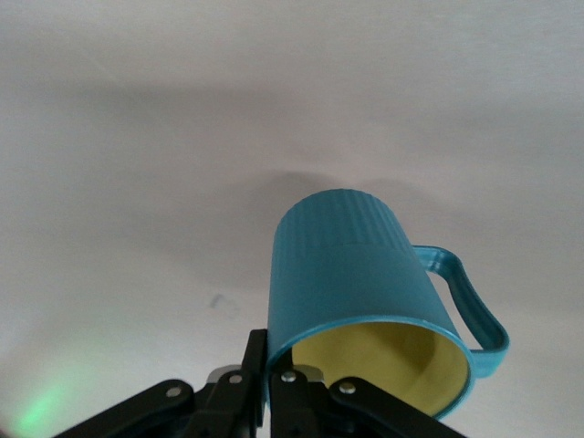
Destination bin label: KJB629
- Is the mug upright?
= No, it is tipped with its open end facing the gripper.
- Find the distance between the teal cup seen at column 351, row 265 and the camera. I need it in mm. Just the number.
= 135
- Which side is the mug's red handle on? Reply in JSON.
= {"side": "right", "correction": "The handle is blue, not red."}
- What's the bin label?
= KJB629
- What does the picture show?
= A blue mug with a yellow inside is next to a black gripper, against a plain pale background.
